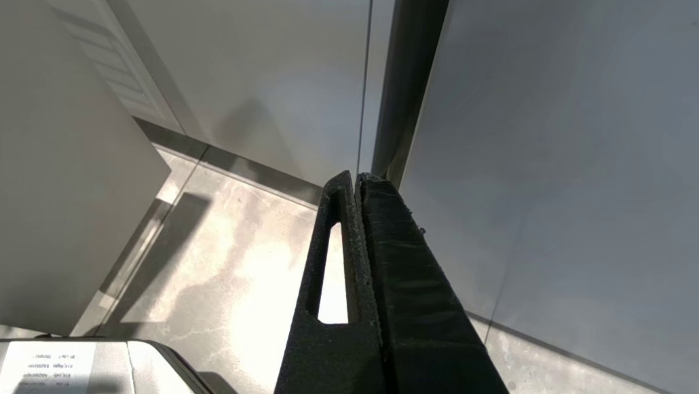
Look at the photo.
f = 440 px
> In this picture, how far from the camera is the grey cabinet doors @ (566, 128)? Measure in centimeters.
Approx. 27.3 centimeters.
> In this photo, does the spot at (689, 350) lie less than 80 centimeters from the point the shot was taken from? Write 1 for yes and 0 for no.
1
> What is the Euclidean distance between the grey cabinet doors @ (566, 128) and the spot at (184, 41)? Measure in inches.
Approx. 16.5 inches.
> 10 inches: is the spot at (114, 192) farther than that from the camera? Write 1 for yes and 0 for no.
1
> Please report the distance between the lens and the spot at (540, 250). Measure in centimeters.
Approx. 41.6 centimeters.
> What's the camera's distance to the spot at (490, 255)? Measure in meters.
Approx. 0.468 meters.
